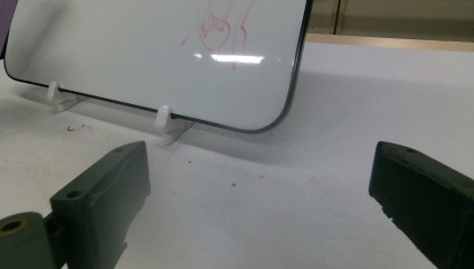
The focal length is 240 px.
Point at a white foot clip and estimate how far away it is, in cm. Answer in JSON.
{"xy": [171, 127], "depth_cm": 21.5}
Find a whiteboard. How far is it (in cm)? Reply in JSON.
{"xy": [198, 56], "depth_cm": 20.3}
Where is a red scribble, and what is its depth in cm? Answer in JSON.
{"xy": [218, 27], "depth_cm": 19.7}
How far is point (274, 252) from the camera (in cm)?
14.0
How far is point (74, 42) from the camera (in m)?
0.27
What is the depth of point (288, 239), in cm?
14.6
